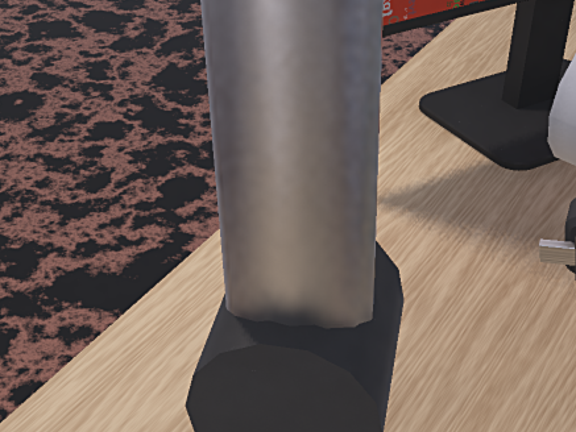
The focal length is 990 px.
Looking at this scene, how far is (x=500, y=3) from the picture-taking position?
955mm

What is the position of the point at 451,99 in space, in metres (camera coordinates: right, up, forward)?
(0.177, 0.126, 1.078)

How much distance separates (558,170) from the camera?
3.206 ft

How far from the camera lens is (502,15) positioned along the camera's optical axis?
1.294 m

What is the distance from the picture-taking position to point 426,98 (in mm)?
1080

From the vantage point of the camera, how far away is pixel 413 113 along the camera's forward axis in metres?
1.071

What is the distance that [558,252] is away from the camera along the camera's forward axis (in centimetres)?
62.3

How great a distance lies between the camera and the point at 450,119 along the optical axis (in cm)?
104.1

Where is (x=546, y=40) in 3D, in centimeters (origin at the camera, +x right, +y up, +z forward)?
(26.6, 18.1, 103.0)

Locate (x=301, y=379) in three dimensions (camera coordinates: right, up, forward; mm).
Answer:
(6, -73, 436)

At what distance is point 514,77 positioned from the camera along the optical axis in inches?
41.32

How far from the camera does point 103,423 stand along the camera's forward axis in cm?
68.8
